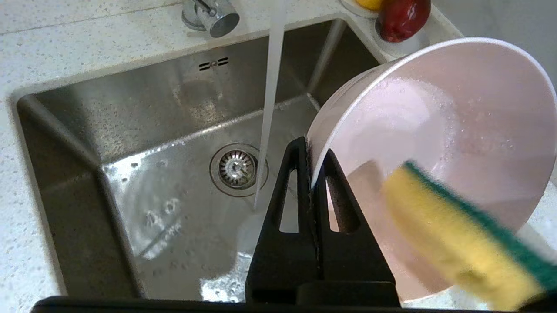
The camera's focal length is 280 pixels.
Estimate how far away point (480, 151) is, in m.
0.162
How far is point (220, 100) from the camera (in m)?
0.528
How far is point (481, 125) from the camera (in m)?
0.156
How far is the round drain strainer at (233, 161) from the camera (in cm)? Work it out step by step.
Physical span ≈ 11.1 cm
Endpoints: (231, 195), (235, 143)
Span in pixels = √((235 - 231)² + (195 - 143)²) = 52 px
Depth = focal length · physical span / span in pixels = 280 · 11.1 / 52 = 59.8 cm
